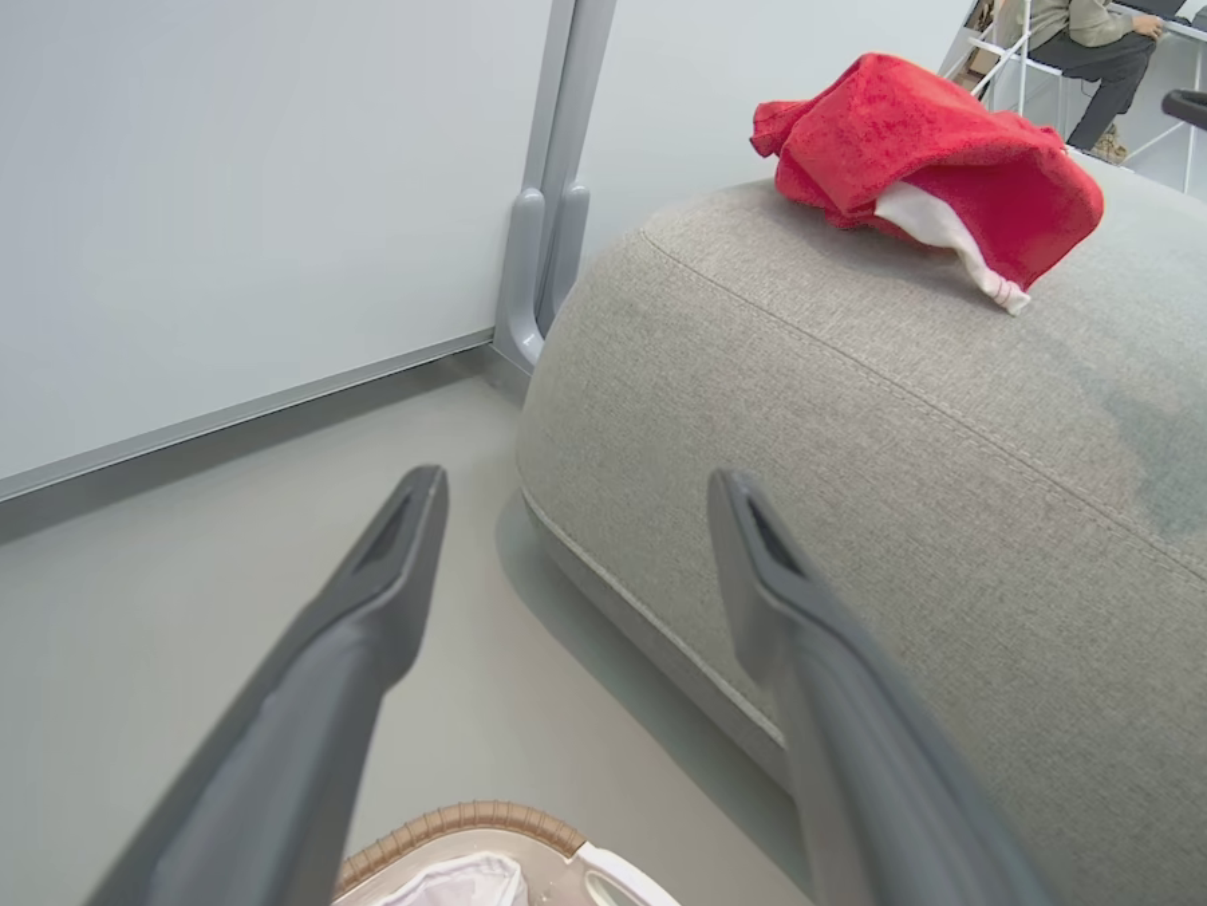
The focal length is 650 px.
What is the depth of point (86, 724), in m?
0.414
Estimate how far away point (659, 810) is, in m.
0.458
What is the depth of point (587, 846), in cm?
28.9
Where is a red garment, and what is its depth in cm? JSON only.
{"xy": [894, 127], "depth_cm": 32.5}
